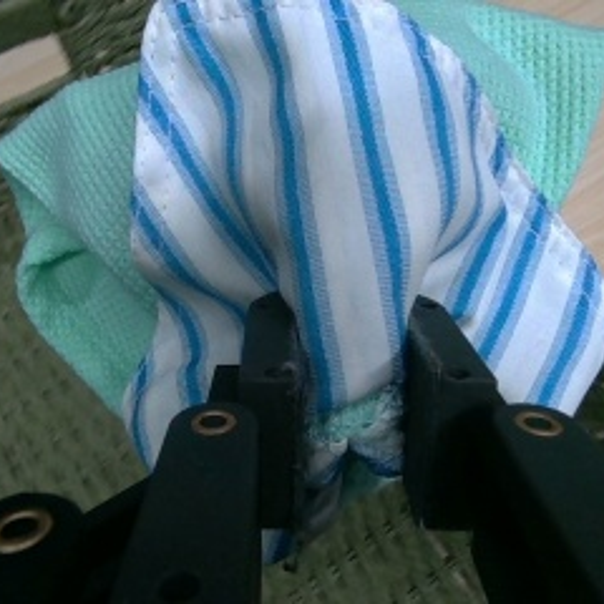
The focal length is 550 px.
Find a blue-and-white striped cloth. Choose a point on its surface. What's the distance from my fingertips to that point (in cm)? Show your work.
Where the fingertips would meet: at (341, 338), depth: about 11.4 cm
Blue-and-white striped cloth: at (335, 192), depth: about 8.6 cm
Forward = object depth - fingertip depth = 8.6 - 11.4 = -2.8 cm
Right of the fingertips: about -0.3 cm
Down from the fingertips: about -2.5 cm
Straight-line distance = sqrt(forward^2 + right^2 + down^2) = sqrt((-2.8)^2 + (-0.3)^2 + (-2.5)^2) = 3.8 cm
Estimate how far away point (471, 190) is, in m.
0.10
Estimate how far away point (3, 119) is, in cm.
28.0
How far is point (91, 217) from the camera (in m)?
0.14
